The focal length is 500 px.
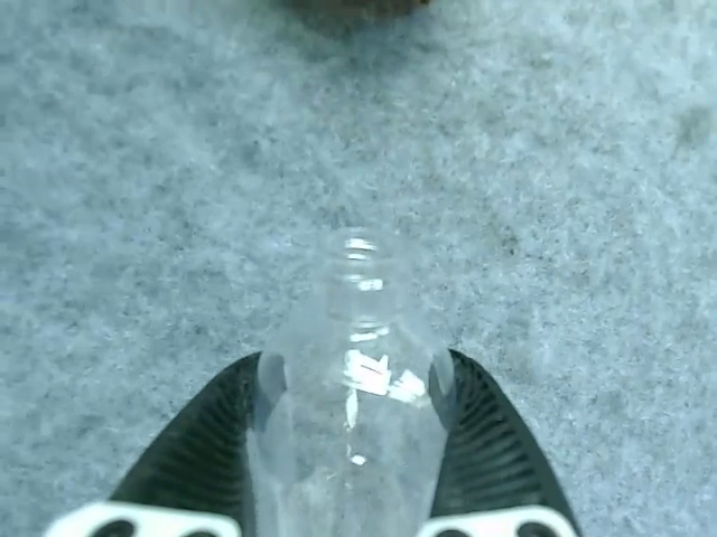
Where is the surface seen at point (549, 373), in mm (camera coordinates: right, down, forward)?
(60, 35, 170)

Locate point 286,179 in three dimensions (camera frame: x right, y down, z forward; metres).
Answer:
(-0.025, -0.026, 0.147)

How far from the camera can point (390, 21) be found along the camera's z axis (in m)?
0.148

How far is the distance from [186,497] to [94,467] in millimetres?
87

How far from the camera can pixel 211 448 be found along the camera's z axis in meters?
0.090

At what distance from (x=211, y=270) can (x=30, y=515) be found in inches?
3.45

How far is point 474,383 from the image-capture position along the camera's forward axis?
0.111m

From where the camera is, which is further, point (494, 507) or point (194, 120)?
point (194, 120)

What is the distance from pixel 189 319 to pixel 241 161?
0.048 metres

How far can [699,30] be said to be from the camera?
16.8 centimetres

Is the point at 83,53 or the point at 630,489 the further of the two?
the point at 630,489

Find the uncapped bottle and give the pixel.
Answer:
[353, 370]

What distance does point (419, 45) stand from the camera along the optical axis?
0.494 feet

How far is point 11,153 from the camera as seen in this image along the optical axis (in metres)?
0.133

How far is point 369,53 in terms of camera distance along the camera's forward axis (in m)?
0.148

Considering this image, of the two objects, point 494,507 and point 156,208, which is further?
point 156,208

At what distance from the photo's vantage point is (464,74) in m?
0.154
